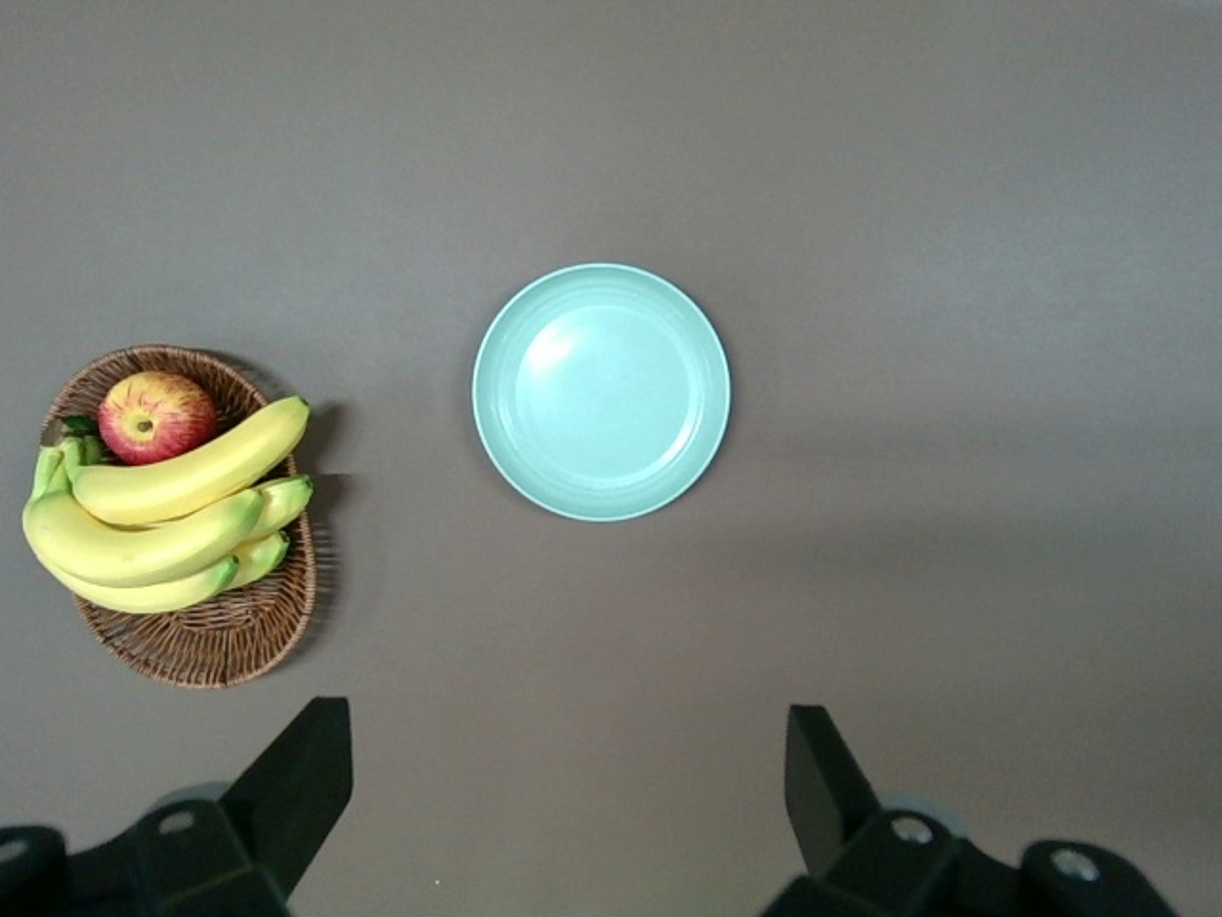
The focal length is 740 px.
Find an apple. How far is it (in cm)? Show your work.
Location: (155, 415)
Opposite edges: (140, 373), (171, 456)
Span in the image = √((171 − 140)² + (456 − 373)²) = 89 px
Physical span ≈ 6.3 cm
Distance from the camera = focal length × physical span / span in the image = 740 × 6.3 / 89 = 52.4 cm
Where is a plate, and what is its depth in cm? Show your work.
Location: (600, 386)
Opposite edges: (474, 392), (730, 392)
Span in the image = 730 − 474 = 256 px
Physical span ≈ 19.7 cm
Distance from the camera = focal length × physical span / span in the image = 740 × 19.7 / 256 = 56.9 cm
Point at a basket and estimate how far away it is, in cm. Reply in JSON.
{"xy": [231, 639], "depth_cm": 61.7}
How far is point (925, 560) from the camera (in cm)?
60.8
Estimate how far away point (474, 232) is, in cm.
57.7
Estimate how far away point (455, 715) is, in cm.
63.6
